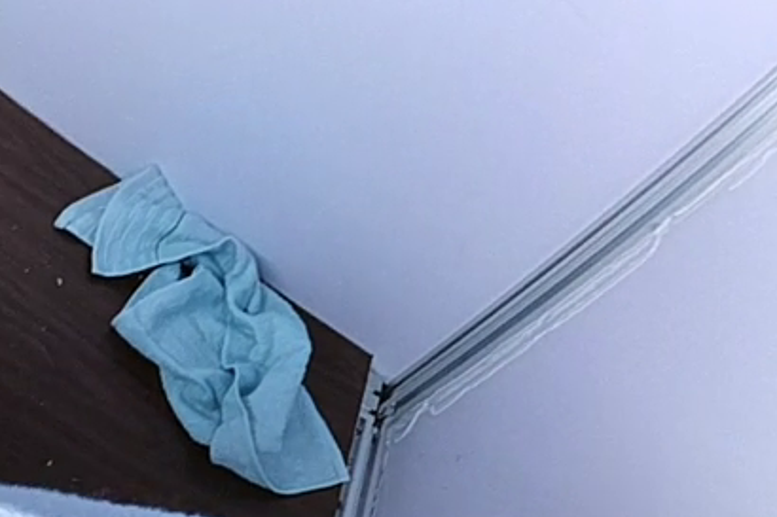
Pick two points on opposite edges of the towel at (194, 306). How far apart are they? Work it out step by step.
Real size ≈ 35.0 cm
Edge pixels: (111, 186), (322, 488)
Size in the image = √((322 - 111)² + (488 - 186)²) = 368 px
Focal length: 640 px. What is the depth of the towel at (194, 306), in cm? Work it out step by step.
Depth = focal length · real size / size in the image = 640 · 35.0 / 368 = 60.9 cm
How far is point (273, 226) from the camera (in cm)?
65.5
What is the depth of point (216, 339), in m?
0.575
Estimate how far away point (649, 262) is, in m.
0.537
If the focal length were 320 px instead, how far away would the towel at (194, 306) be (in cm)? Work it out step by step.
Depth = focal length · real size / size in the image = 320 · 35.0 / 368 = 30.4 cm
